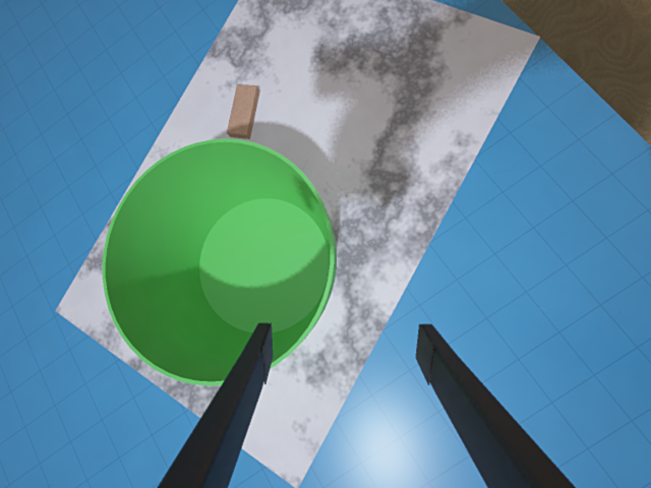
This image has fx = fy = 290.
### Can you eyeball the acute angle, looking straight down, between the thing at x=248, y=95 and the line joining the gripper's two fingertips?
80°

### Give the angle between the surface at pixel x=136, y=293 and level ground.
86°

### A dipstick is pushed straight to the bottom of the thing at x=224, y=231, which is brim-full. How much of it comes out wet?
10.7 centimetres

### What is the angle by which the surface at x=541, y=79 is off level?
0°

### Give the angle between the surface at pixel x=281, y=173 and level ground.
84°

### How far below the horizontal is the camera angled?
79°

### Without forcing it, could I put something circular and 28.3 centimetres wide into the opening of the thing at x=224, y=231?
no

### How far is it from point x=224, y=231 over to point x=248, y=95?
16.2 centimetres

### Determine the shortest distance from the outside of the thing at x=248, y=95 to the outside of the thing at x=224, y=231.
6.8 centimetres

